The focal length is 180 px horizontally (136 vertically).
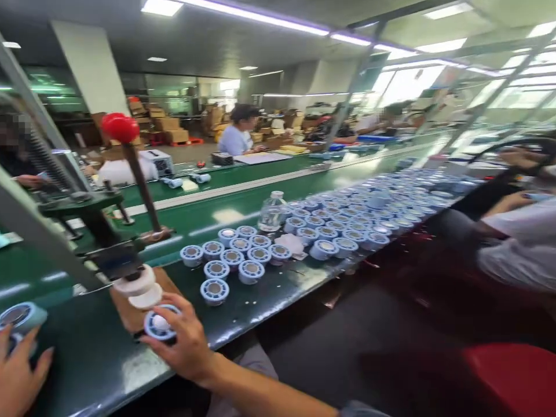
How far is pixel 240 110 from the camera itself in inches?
53.39

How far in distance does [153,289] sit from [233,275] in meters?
0.199

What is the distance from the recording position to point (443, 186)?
1.306 meters

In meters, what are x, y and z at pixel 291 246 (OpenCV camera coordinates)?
(0.033, 0.149, 0.588)

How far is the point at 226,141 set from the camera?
1.638 meters

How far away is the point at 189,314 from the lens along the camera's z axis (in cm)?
25.3

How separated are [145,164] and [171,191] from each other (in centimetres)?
23.7

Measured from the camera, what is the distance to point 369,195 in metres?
0.995

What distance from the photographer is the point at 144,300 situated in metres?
0.293

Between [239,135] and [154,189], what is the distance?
3.527ft

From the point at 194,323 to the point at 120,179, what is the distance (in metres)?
1.015

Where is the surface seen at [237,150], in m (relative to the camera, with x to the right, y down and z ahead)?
(-0.339, -0.669, 1.580)

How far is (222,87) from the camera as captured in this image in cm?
667.4

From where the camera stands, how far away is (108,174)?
752 millimetres

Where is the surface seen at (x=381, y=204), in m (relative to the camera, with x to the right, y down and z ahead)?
(0.381, -0.019, 0.923)

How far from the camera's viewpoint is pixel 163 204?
723 millimetres
